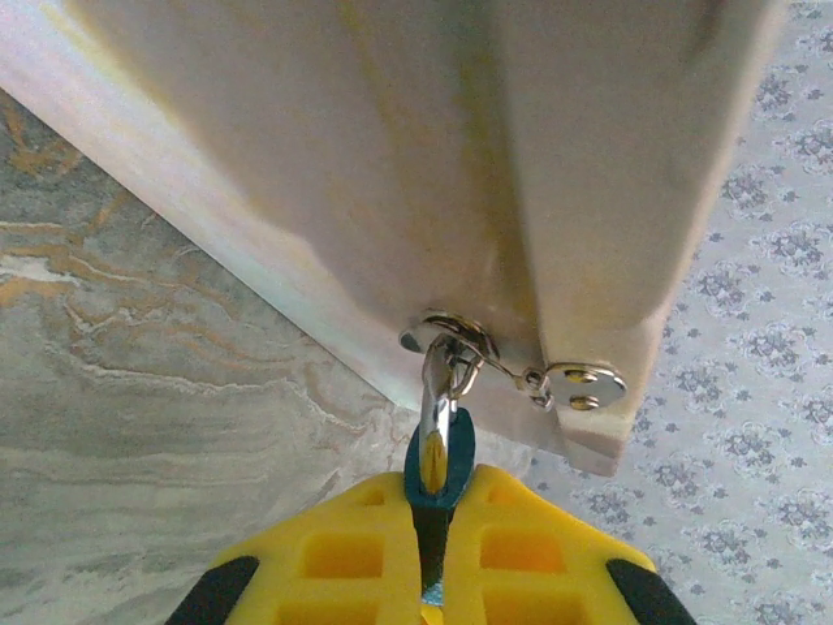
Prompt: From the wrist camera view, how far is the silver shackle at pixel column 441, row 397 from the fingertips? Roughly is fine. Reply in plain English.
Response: About 23 millimeters.

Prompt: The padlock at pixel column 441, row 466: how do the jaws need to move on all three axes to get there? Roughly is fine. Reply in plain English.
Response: Should be 2 millimeters right, 15 millimeters up and 6 millimeters back.

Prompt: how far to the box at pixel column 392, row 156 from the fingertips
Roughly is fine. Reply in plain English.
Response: My estimate: 62 millimeters.

